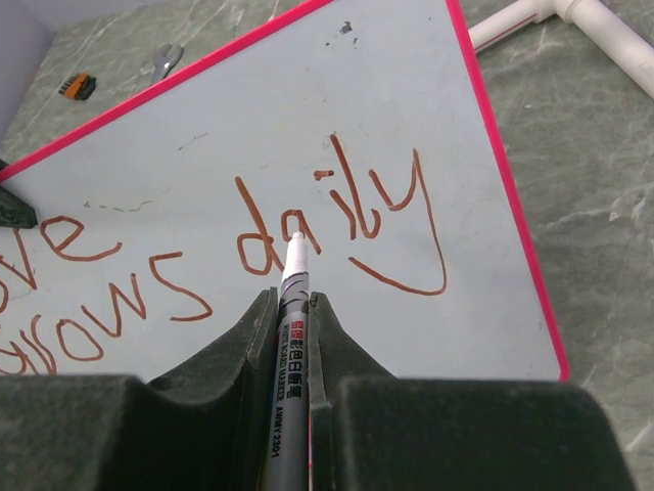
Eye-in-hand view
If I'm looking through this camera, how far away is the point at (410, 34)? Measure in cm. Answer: 21.8 cm
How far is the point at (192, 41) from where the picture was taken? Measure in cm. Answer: 66.7 cm
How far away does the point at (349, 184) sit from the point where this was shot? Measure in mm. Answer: 251 mm
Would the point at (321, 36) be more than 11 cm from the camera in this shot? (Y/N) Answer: Y
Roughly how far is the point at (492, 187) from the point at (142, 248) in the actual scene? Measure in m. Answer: 0.212 m
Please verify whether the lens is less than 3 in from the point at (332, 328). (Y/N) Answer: N
